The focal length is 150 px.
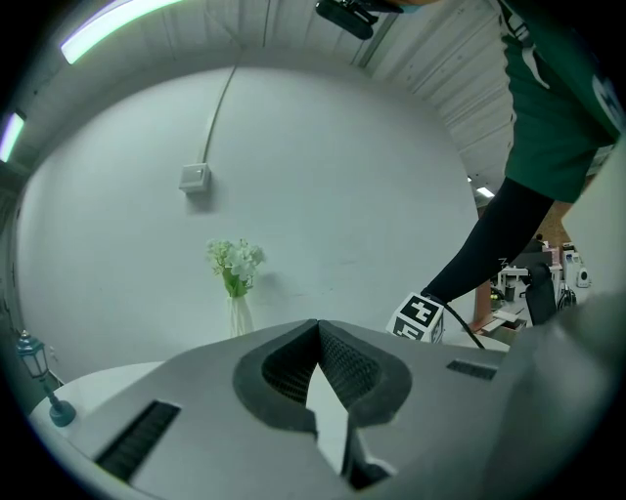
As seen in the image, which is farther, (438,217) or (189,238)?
(438,217)

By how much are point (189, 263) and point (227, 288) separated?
0.20 m

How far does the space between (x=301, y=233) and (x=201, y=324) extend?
1.468 feet

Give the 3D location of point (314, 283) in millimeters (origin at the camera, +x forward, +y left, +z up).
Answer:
(482, 4, -121)

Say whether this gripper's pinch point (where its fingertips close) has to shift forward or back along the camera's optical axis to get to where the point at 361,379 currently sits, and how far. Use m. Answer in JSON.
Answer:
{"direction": "back", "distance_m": 0.056}

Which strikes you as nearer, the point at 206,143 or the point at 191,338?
the point at 191,338

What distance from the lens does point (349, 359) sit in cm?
6.3

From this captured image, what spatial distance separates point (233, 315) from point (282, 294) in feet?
0.54

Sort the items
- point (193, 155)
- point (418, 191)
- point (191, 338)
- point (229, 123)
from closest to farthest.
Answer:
point (191, 338) < point (193, 155) < point (229, 123) < point (418, 191)

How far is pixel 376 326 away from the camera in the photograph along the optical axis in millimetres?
529

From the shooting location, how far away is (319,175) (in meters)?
0.52

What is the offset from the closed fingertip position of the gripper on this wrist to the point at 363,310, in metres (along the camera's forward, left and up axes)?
(0.412, -0.173, -0.185)

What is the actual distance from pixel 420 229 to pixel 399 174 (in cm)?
29.5

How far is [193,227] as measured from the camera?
392 millimetres

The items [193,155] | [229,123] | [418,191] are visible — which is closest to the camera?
[193,155]

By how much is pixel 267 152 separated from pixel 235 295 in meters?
0.49

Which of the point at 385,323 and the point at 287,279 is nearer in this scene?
the point at 287,279

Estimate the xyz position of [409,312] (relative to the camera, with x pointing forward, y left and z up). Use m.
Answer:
(0.208, -0.154, -0.107)

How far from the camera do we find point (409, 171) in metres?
0.67

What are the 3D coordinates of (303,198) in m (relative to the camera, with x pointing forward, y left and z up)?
(0.497, 0.042, 0.169)

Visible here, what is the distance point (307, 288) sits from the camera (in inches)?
18.67

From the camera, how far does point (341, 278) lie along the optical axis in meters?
0.51

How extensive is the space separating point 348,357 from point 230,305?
0.36 m

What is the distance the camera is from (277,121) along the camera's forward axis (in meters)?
0.49

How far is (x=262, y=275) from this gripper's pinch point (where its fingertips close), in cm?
37.5

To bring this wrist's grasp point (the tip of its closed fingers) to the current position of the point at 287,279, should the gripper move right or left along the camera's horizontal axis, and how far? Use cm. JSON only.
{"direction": "left", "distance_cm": 9.9}

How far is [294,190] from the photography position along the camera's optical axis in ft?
1.61
